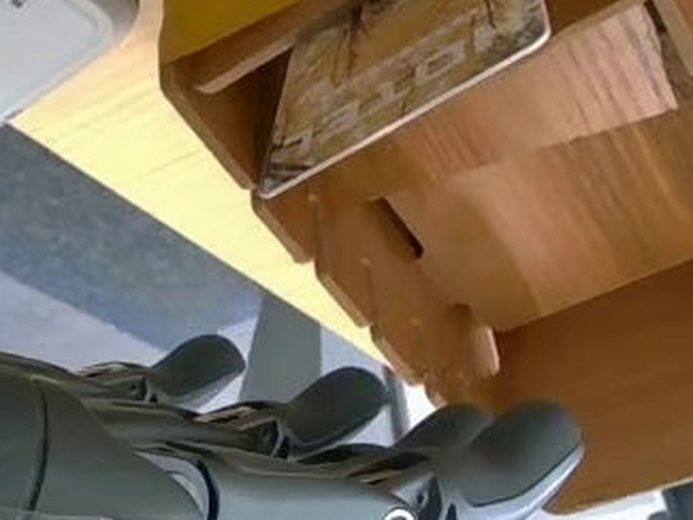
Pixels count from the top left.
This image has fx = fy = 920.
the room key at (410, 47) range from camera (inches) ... 6.0
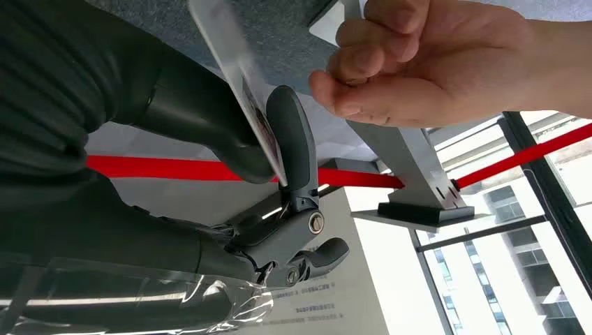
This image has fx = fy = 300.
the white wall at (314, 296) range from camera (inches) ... 117.1
